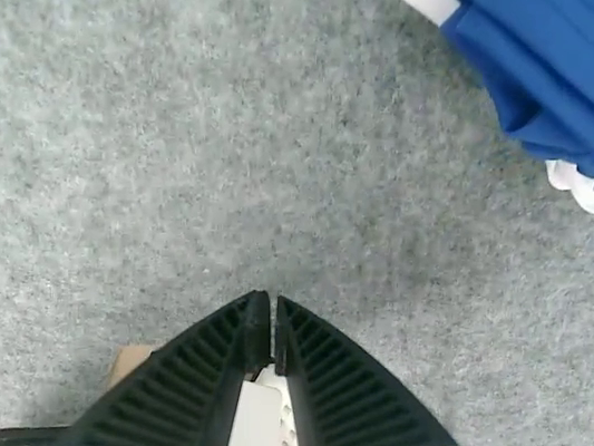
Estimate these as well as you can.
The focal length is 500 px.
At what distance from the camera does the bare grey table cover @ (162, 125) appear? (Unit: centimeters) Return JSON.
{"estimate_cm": 19.2}

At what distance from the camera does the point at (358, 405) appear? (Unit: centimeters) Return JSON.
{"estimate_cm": 9.2}

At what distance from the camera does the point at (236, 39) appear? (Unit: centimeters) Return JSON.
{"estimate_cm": 17.7}

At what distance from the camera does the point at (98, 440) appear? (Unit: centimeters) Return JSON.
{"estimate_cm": 8.1}

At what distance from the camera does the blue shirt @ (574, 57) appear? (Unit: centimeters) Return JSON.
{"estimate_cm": 12.8}

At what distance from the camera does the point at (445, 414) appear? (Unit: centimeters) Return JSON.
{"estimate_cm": 25.3}

